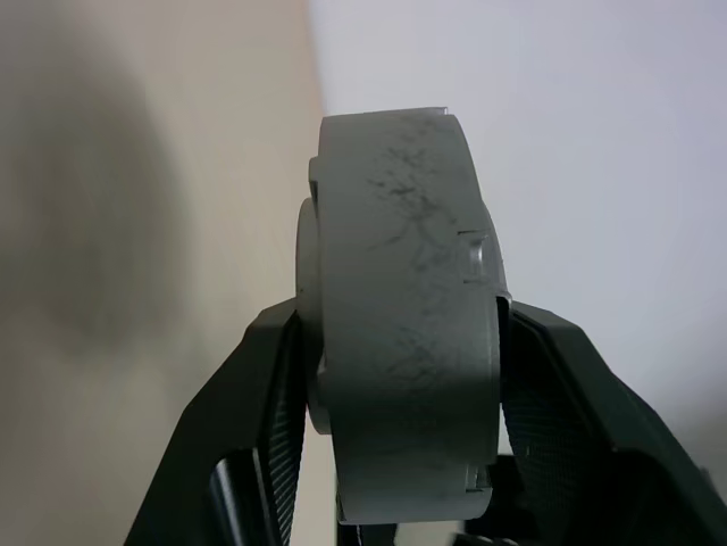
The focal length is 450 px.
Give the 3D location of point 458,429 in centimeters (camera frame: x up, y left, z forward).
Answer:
(-2.7, -1.6, 7.7)

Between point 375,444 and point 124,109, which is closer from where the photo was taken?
point 375,444

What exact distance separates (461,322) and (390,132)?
0.145 feet

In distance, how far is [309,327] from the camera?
0.279 ft

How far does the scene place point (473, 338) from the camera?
0.073 m

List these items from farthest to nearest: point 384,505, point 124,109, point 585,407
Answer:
point 124,109 → point 384,505 → point 585,407

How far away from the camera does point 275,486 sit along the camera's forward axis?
66 millimetres

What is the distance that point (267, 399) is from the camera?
65 millimetres

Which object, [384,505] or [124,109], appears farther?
[124,109]

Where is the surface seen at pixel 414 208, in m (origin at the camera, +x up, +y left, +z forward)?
(0.012, -0.009, 0.082)

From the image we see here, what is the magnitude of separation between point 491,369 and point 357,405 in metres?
0.023

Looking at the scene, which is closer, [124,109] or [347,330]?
[347,330]

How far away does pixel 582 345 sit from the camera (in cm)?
7.2

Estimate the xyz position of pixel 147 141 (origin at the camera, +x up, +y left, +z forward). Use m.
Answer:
(0.054, 0.088, 0.180)

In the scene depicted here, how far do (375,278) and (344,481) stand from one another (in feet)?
0.128

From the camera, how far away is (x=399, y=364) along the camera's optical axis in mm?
74

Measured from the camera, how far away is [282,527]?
0.070 meters

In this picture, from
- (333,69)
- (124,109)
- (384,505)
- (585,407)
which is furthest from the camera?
(333,69)

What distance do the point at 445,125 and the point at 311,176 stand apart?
0.102 ft

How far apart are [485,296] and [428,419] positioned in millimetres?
23

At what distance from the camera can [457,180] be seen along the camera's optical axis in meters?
0.085

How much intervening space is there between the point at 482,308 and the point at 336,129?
50 mm

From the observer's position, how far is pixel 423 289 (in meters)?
0.075
